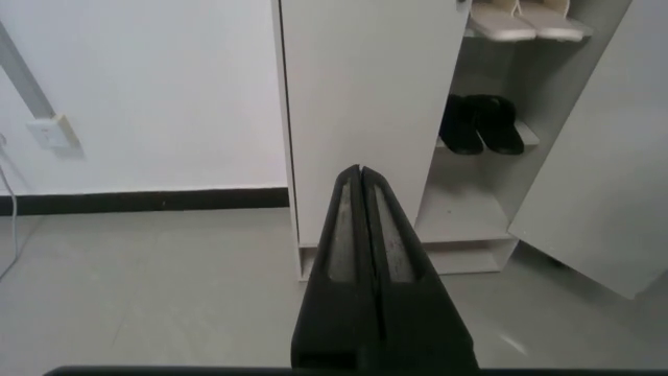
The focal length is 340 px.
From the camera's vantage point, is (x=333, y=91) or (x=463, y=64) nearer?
(x=333, y=91)

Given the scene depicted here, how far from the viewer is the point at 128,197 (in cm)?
105.2

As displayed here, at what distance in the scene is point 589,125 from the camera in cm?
63.3

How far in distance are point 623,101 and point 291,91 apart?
0.567 m

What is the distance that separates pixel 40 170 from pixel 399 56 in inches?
41.80

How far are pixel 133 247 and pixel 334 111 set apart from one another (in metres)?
0.781

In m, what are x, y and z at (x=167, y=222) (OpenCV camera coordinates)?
(-0.512, 0.098, 1.060)

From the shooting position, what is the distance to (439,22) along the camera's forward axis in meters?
0.503

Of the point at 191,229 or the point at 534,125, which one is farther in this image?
the point at 191,229

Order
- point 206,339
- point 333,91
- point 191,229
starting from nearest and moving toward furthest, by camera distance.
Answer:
point 333,91 → point 206,339 → point 191,229

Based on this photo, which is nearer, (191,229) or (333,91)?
(333,91)

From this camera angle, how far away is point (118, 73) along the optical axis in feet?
2.689

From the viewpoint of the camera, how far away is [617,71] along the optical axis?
56.8 cm

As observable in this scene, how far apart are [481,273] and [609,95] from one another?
0.550 meters

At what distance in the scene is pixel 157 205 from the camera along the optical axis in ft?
3.526

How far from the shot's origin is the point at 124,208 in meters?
1.073

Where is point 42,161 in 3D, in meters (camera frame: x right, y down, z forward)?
(-0.822, -0.085, 0.963)

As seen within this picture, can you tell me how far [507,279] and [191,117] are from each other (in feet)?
3.190

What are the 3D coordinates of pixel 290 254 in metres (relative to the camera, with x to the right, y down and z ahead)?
(-0.120, 0.181, 0.988)

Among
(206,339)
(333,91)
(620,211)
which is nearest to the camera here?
(333,91)

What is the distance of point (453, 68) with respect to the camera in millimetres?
551

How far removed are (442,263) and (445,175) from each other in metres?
0.256

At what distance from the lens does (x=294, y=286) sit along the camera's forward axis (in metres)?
0.920
